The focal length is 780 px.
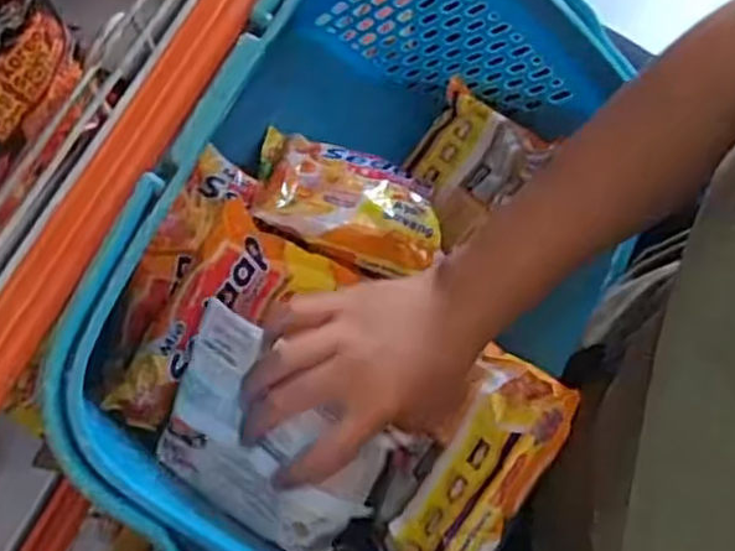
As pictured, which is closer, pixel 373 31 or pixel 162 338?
pixel 162 338

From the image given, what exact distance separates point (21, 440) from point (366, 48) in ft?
1.27

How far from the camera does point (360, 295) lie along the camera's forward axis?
44.5cm

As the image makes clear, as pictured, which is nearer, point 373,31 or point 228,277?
point 228,277

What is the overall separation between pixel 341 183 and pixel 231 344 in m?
0.16

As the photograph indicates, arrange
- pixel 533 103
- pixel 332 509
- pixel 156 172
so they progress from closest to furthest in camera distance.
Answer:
pixel 156 172, pixel 332 509, pixel 533 103

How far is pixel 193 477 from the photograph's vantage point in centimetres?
46.9

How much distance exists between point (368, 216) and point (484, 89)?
0.476ft

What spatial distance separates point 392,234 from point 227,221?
0.444 ft

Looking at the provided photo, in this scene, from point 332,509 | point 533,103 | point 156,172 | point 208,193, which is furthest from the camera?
point 533,103

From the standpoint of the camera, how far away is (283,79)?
26.17 inches

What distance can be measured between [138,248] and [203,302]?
111mm

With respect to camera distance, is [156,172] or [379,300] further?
[379,300]

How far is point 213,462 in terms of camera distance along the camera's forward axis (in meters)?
0.47

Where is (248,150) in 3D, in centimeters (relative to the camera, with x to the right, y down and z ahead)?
(-11.1, -11.7, 71.0)

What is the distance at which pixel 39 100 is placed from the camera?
0.29 m

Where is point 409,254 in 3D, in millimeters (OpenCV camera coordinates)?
(29, -16, 553)

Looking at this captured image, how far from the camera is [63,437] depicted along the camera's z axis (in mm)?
352

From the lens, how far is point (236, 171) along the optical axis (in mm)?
536

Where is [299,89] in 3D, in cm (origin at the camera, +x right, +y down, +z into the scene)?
(-6.1, -16.6, 67.9)

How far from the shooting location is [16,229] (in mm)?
329

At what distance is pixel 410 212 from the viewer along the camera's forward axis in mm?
561

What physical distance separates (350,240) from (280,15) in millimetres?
184
